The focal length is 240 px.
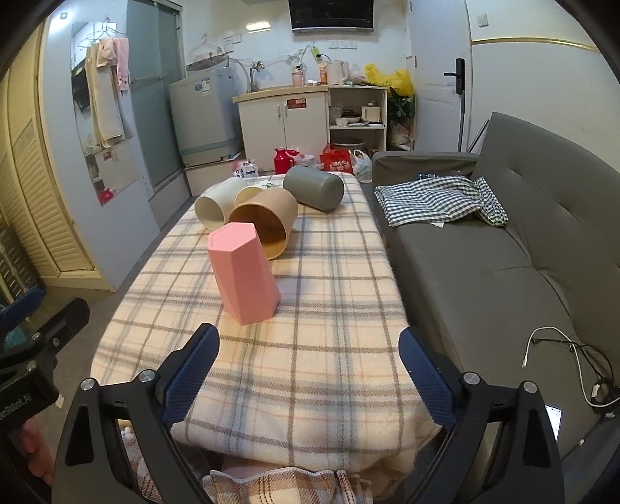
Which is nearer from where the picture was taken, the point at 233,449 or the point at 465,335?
the point at 233,449

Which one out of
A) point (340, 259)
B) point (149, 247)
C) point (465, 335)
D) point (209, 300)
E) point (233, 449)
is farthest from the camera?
point (149, 247)

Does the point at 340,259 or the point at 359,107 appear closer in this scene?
the point at 340,259

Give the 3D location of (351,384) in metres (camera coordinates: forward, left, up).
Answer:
(0.190, -0.037, -0.110)

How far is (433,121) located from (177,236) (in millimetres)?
1859

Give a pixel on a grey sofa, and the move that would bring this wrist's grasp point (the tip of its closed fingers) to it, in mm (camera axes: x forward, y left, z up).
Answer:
(504,252), offset (474, -646, 65)

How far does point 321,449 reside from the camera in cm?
14.4

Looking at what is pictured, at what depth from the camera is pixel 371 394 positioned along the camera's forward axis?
180 millimetres

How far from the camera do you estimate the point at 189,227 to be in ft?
1.398

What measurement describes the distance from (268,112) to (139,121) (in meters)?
1.007

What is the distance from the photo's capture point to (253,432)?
157mm

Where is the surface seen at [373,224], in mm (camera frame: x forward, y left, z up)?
(388, -105, 61)

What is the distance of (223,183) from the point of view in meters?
0.418

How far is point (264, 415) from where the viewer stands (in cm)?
16.9

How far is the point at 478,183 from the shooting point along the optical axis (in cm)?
81.2

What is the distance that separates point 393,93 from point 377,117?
269mm

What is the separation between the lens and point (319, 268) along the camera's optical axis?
314 millimetres

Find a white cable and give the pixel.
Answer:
(576, 352)

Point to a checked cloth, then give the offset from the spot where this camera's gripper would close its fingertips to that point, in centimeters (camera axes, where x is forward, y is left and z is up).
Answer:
(441,199), offset (65.8, -49.7, 26.9)

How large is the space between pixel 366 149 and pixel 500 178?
1.427 metres
